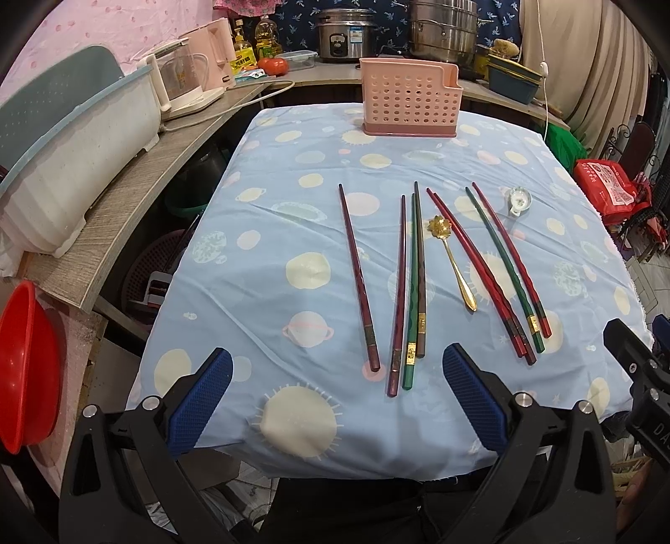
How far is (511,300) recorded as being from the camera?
0.219 metres

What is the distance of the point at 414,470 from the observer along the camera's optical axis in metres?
0.151

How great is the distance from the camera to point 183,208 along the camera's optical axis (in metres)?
0.619

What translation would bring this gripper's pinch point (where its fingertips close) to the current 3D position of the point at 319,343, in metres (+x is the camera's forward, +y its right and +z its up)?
(0.084, -0.013, -0.027)

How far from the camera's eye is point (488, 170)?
347 mm

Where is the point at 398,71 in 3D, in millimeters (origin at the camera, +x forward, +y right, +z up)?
(319, 103, 328)

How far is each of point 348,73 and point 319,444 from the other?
930mm

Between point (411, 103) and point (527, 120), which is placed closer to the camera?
point (411, 103)

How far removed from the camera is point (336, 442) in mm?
166

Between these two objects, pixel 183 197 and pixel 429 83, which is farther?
pixel 183 197

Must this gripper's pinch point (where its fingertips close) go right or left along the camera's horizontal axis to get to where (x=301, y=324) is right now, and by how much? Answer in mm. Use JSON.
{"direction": "left", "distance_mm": 30}

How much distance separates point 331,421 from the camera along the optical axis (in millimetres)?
175

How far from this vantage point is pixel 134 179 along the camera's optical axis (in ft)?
1.038

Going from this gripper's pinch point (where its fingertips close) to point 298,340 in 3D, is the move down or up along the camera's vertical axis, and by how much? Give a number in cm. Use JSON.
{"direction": "down", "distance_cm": 2.5}

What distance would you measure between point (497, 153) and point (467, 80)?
23.68 inches

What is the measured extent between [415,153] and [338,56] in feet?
2.494

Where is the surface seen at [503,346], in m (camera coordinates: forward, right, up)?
(0.194, 0.155, -0.069)

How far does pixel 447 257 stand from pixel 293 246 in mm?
167

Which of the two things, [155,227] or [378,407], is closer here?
[378,407]

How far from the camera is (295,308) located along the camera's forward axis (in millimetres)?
236

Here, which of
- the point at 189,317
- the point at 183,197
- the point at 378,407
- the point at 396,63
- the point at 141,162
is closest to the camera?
the point at 378,407

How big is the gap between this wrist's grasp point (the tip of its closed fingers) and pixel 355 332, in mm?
91

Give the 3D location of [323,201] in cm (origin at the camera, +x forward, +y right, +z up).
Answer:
(31.9, -1.4, 8.8)

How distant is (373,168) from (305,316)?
0.243m

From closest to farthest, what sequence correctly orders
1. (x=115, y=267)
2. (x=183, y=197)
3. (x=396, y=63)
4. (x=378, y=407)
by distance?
(x=378, y=407)
(x=396, y=63)
(x=115, y=267)
(x=183, y=197)

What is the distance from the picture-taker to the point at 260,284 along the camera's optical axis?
25.4 centimetres

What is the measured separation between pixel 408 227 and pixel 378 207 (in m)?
0.046
